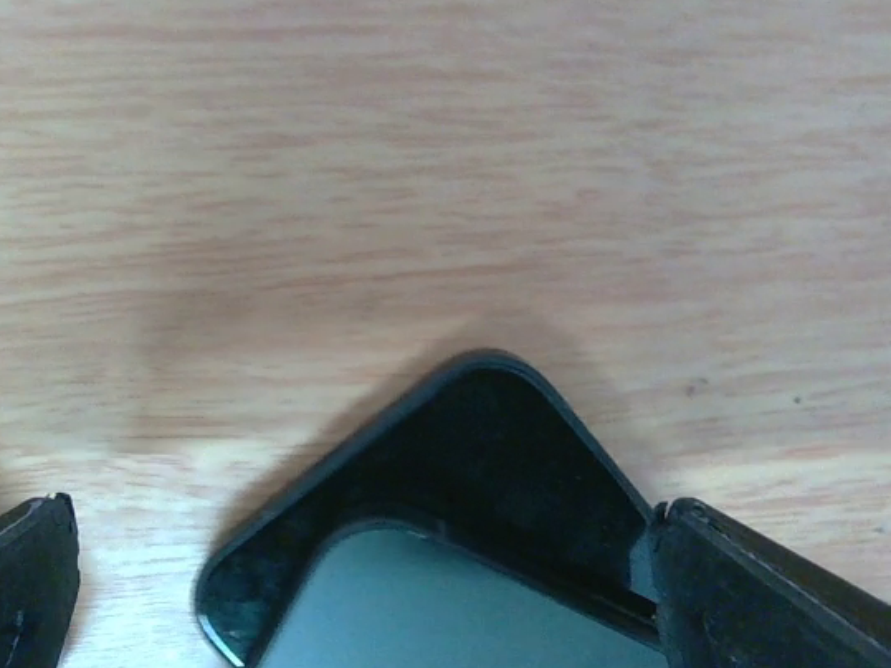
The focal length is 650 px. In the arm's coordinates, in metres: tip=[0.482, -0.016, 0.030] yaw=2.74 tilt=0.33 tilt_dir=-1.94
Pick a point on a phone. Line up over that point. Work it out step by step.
Phone: pixel (400, 617)
Spot straight below the gripper: (362, 515)
Gap right in the picture ≈ 0.006 m
Gap up in the picture ≈ -0.017 m
Picture right, in the arm's axes = (cos(yaw), sin(yaw)) = (cos(2.74), sin(2.74)) = (-0.920, 0.391)
Picture up, in the arm's axes = (-sin(yaw), cos(yaw)) = (-0.391, -0.920)
Move = gap right · picture right + gap up · picture up = 0.006 · (-0.920, 0.391) + (-0.017) · (-0.391, -0.920) = (0.001, 0.018) m
Target = tip + move = (0.482, -0.016) + (0.001, 0.018) = (0.483, 0.002) m
Length of the move = √(0.001² + 0.018²) = 0.018 m
Lined up already (within 0.02 m)? 0.018 < 0.02, so yes
